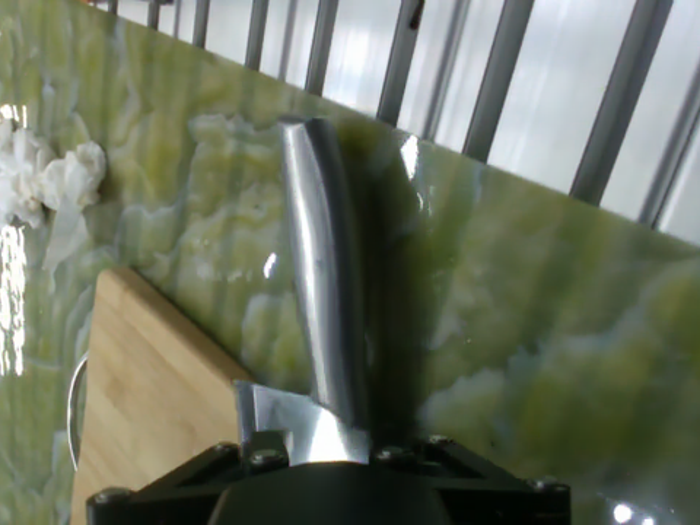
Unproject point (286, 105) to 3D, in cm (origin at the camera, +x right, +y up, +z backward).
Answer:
(-2.7, 6.6, -27.5)

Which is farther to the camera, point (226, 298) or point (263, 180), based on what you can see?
point (226, 298)

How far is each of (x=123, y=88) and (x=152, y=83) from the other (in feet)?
0.093

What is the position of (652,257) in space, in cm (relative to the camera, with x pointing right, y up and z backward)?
(8.5, 0.1, -18.8)

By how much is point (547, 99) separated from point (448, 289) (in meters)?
0.073

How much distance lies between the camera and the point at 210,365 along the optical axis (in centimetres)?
31.8

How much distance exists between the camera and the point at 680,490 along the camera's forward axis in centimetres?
19.4

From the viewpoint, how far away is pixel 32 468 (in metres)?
0.544

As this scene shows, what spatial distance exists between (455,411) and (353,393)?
45 millimetres

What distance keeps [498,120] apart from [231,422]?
0.609 feet

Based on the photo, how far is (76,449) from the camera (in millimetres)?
468

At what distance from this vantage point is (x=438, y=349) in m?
0.244

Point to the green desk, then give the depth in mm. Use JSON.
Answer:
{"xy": [569, 336], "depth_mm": 208}

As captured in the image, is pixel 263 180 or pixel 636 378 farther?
pixel 263 180

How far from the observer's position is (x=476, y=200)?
0.223 meters

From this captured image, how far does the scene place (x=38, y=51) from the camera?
417mm

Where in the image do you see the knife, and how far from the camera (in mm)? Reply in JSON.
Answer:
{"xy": [317, 277], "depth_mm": 214}

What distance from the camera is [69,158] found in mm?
382

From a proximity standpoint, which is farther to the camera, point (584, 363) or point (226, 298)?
point (226, 298)
